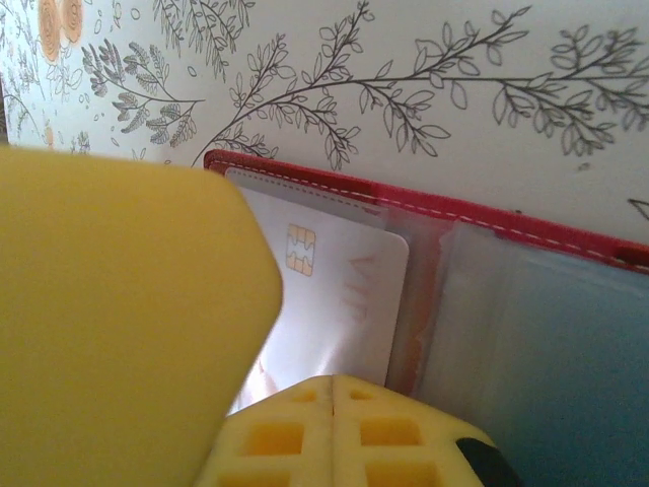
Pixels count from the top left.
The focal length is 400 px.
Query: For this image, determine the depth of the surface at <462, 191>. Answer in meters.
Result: 0.074 m
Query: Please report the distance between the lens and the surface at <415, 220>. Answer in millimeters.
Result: 79 mm
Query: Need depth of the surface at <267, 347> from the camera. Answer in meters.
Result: 0.119 m
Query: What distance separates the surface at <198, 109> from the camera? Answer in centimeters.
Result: 13.0 cm
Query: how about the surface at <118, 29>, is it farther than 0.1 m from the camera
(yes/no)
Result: yes
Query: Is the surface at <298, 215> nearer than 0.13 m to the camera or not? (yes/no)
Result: yes
